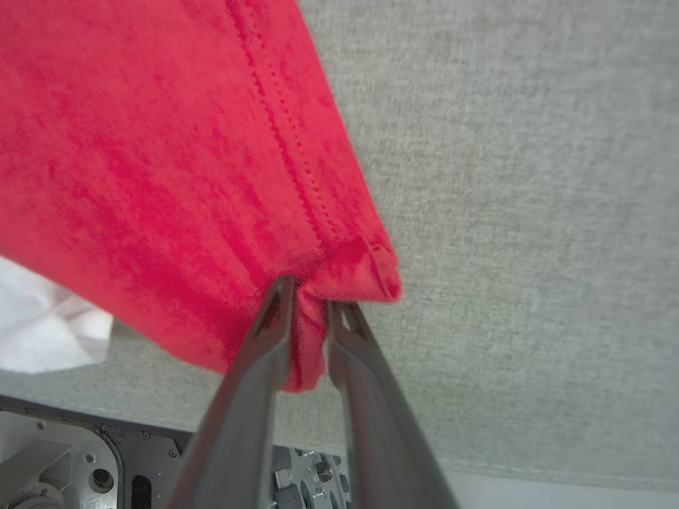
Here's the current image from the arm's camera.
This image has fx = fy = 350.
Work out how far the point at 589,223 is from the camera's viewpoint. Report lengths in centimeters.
10.4
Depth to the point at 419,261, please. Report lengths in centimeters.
10.5
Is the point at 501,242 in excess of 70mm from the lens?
Yep
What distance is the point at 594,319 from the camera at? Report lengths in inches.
4.4
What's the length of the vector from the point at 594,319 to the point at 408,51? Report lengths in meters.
0.095
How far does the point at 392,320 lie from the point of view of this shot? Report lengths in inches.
4.3
